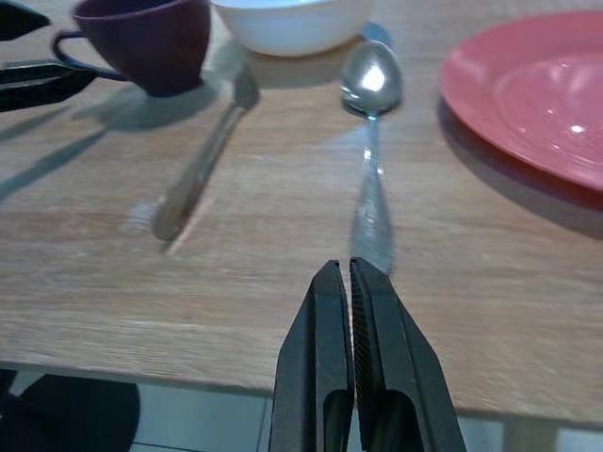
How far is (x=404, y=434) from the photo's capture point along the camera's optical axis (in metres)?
0.066

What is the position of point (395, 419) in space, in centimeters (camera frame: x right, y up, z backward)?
(1.7, -3.5, -6.8)

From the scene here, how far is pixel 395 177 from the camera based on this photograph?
20.6 centimetres

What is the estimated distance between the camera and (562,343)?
5.50 inches

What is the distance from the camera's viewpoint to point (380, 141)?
0.751 ft

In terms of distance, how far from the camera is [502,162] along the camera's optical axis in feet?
0.666

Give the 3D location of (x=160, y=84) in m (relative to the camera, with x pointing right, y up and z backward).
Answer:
(-0.108, 0.106, -0.292)

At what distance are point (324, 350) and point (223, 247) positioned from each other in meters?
0.125

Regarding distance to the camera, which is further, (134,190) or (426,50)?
(426,50)

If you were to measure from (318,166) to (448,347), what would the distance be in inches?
4.72

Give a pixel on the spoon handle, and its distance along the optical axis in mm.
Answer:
(374,227), 185 mm

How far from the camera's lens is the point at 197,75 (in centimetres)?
30.4

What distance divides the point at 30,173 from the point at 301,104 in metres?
0.190

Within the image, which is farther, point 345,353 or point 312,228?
point 312,228

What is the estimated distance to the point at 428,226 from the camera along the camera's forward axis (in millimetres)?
180

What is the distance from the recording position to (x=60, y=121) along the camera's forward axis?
0.983 ft

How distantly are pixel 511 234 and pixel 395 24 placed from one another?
0.830ft

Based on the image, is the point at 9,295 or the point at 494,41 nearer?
the point at 9,295
